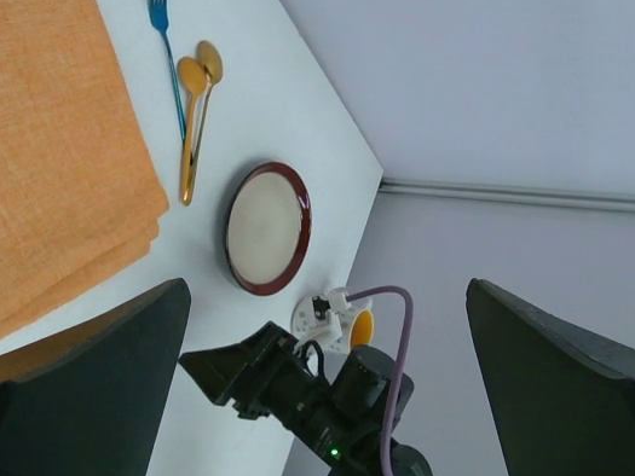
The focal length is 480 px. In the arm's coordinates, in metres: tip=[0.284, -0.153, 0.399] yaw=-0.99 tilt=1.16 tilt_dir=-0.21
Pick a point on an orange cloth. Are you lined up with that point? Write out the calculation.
Orange cloth: pixel (55, 197)
Going straight down, the gripper lands: left of the image
Offset right in the image ~ 0.128 m
Offset up in the image ~ -0.003 m
Image right, in the arm's axes = (cos(yaw), sin(yaw)) = (cos(-0.99), sin(-0.99)) = (0.549, -0.836)
Image up, in the arm's axes = (-sin(yaw), cos(yaw)) = (0.836, 0.549)
Move = offset right * image right + offset up * image up = 0.128 * (0.549, -0.836) + (-0.003) * (0.836, 0.549) = (0.068, -0.109) m
Target = tip + move = (0.284, -0.153) + (0.068, -0.109) = (0.352, -0.262) m
Distance to move = sqrt(0.068**2 + (-0.109)**2) = 0.128 m
Lined up (within 0.02 m)? 0.128 >= 0.02, so no
